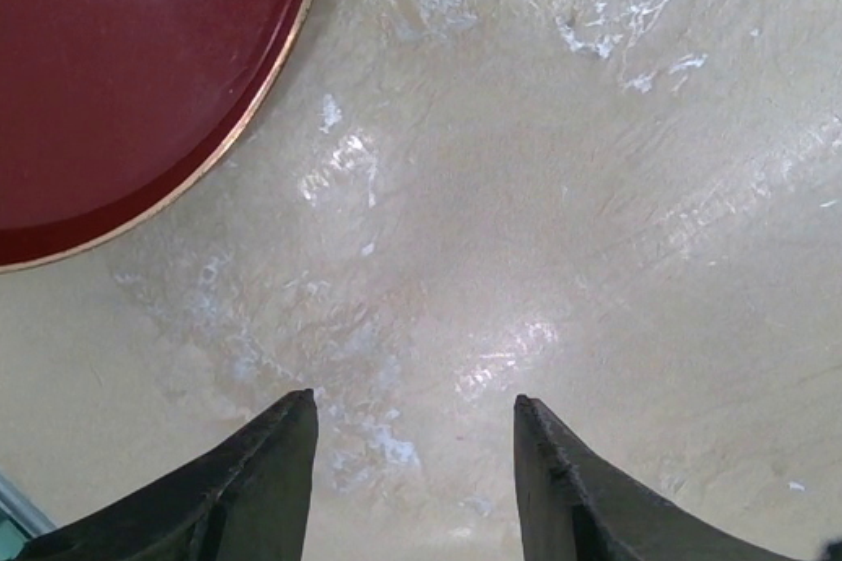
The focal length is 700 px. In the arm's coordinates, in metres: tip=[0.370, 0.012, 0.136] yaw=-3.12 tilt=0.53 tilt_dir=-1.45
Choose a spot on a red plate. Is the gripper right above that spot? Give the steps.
Red plate: pixel (21, 49)
Where the gripper would land: (445, 257)
Offset right in the image ≈ -0.147 m
Offset up in the image ≈ 0.074 m
Image right, in the arm's axes = (cos(yaw), sin(yaw)) = (cos(-3.12), sin(-3.12)) = (-1.000, -0.022)
Image up, in the arm's axes = (-sin(yaw), cos(yaw)) = (0.022, -1.000)
Move = offset right · image right + offset up · image up = -0.147 · (-1.000, -0.022) + 0.074 · (0.022, -1.000) = (0.149, -0.071) m
Target = tip + move = (0.370, 0.012) + (0.149, -0.071) = (0.519, -0.059) m
Distance to move = √(0.149² + (-0.071)²) = 0.165 m
Lined up (within 0.02 m)? 0.165 ≥ 0.02, so no
